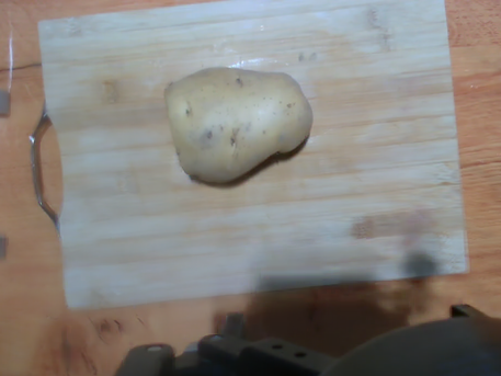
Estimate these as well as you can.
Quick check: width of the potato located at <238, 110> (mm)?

Around 99 millimeters, I'd say.

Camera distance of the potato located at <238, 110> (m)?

It's roughly 0.348 meters from the lens.

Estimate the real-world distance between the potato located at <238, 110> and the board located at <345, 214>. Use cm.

About 13.1 centimeters.

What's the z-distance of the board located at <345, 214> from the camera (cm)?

About 41.2 centimeters.

